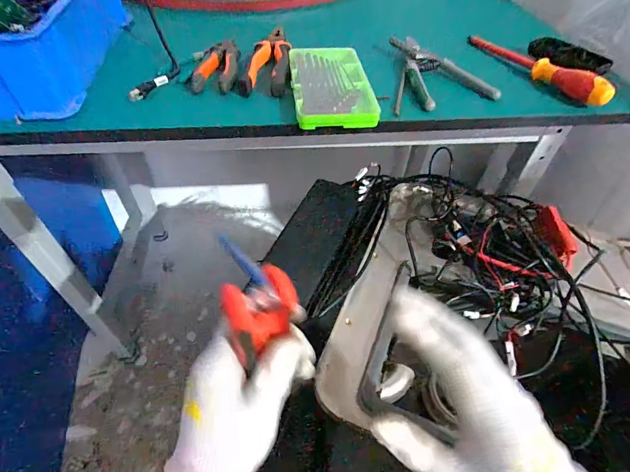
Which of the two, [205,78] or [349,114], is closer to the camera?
[349,114]

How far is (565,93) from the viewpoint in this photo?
1.615 feet

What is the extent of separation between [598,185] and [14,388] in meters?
1.318

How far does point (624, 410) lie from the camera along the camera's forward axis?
0.359m

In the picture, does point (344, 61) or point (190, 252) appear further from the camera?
point (190, 252)

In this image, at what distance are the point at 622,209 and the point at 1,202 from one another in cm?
122.9

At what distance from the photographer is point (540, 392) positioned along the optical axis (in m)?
0.404

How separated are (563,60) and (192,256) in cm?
123.4

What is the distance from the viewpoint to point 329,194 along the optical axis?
0.576 meters

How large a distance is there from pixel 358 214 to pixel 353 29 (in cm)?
52.0

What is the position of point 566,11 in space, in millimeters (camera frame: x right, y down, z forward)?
(523, -467, 761)

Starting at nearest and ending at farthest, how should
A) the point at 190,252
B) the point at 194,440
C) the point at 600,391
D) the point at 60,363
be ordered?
1. the point at 194,440
2. the point at 600,391
3. the point at 60,363
4. the point at 190,252

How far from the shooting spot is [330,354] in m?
0.397

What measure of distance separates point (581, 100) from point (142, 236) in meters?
1.237

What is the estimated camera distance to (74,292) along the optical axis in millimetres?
759

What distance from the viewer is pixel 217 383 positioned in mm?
234

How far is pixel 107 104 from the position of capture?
483 millimetres

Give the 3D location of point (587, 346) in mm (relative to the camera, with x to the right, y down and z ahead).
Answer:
(288, 117, 388)

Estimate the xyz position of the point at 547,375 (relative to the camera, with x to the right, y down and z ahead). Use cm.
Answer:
(25.6, 15.4, 40.4)

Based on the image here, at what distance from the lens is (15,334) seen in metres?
0.695

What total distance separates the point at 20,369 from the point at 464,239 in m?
0.861

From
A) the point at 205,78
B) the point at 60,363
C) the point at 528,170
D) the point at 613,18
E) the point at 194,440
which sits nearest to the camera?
the point at 194,440

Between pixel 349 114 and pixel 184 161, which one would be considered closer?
pixel 349 114
